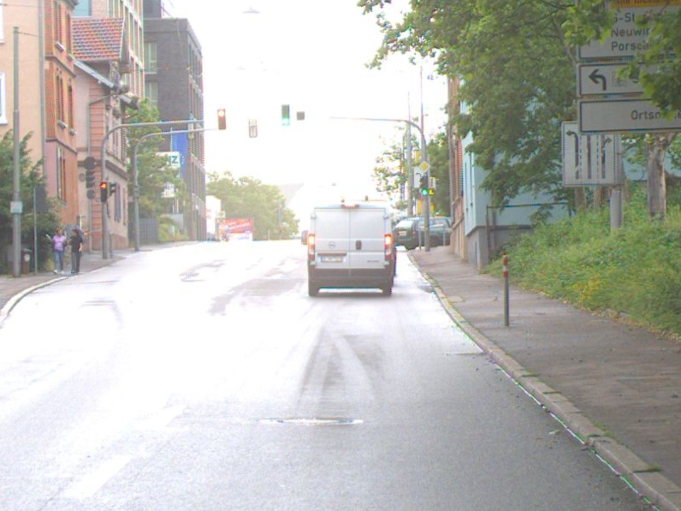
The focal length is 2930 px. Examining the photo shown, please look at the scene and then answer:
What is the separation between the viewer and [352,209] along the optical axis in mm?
69873

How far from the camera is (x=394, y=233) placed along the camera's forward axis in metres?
69.9

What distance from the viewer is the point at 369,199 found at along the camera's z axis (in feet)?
229

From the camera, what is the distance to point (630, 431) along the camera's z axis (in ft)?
69.5

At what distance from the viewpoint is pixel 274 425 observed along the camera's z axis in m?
22.8

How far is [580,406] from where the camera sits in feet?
81.0

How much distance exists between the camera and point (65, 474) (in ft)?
60.0

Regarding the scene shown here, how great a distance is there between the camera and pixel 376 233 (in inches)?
2752

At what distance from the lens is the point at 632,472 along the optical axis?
18.7 metres
